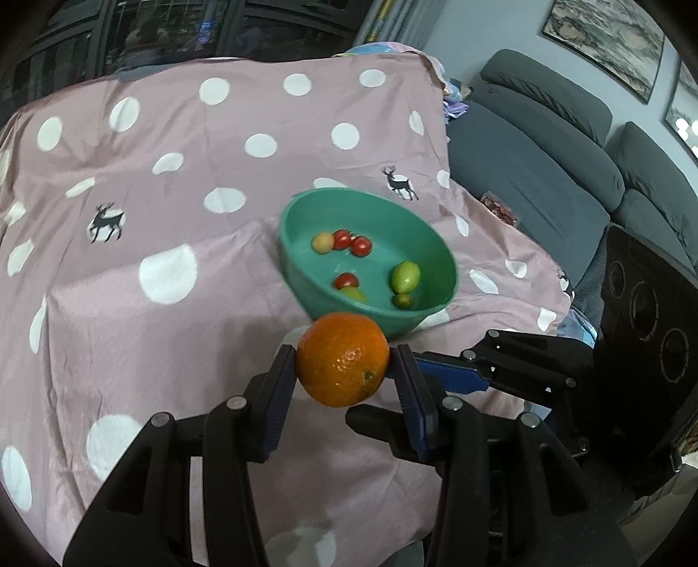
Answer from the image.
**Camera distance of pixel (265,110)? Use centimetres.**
Close to 48.4 cm.

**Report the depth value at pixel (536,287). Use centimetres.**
Close to 54.9 cm.

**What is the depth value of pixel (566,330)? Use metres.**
The camera is 0.523 m from pixel (566,330).

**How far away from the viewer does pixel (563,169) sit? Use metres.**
About 0.635 m from the camera.

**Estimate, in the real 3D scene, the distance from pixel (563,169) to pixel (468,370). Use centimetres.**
Roughly 96.0 cm in a straight line.

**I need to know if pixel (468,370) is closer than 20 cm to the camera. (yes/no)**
Yes.

